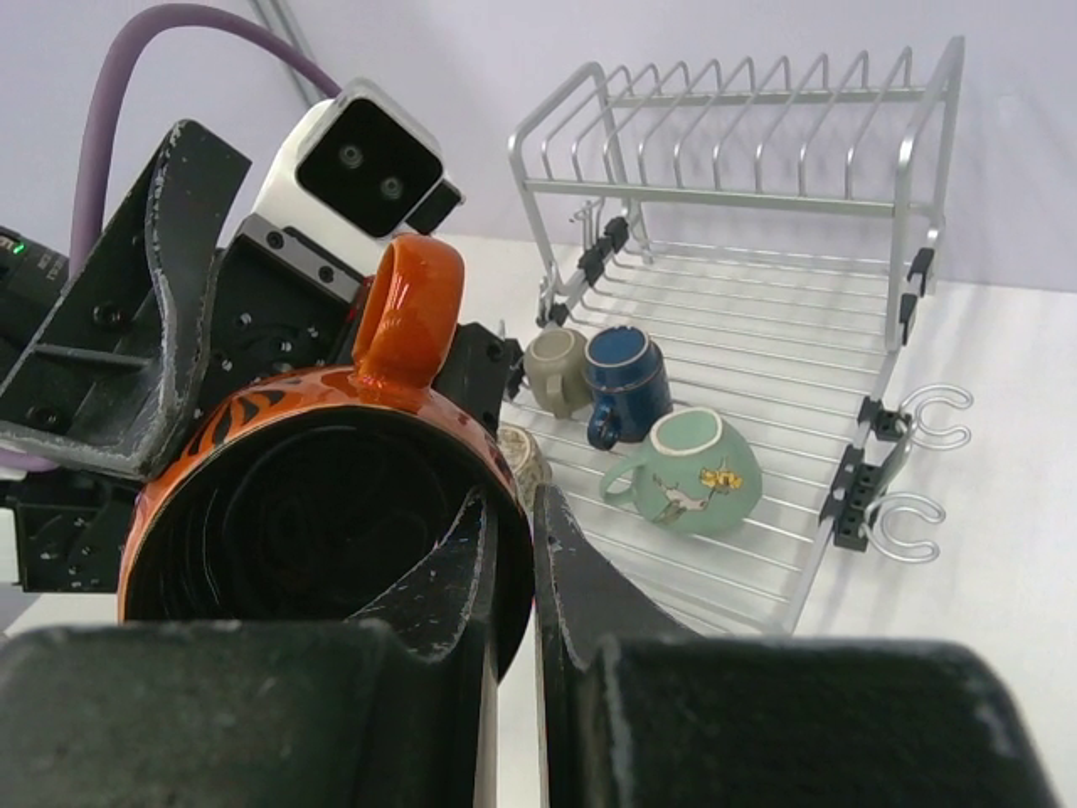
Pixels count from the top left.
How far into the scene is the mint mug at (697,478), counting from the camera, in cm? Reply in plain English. The mint mug at (697,478) has a depth from the camera of 44.6 centimetres.
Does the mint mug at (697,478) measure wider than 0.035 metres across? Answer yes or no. yes
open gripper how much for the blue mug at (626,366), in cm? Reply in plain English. The real width of the blue mug at (626,366) is roughly 6.3 centimetres.
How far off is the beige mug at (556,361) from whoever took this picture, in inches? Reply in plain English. Seen from the camera, the beige mug at (556,361) lies at a depth of 21.8 inches.
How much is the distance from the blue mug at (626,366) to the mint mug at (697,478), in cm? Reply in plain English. A straight line from the blue mug at (626,366) to the mint mug at (697,478) would be 10.1 centimetres long.
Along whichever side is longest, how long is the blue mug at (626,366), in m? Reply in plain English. Physically, the blue mug at (626,366) is about 0.094 metres in length.
